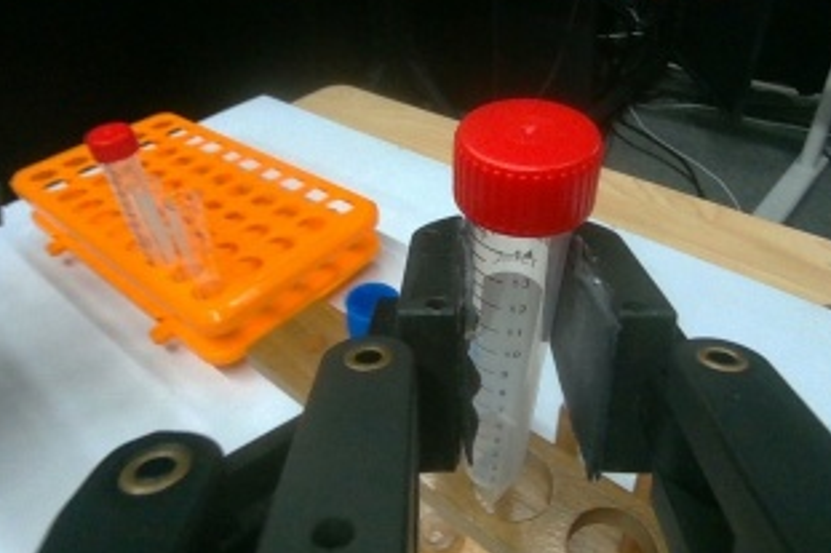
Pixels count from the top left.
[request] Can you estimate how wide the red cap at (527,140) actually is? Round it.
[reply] Maybe 2cm.
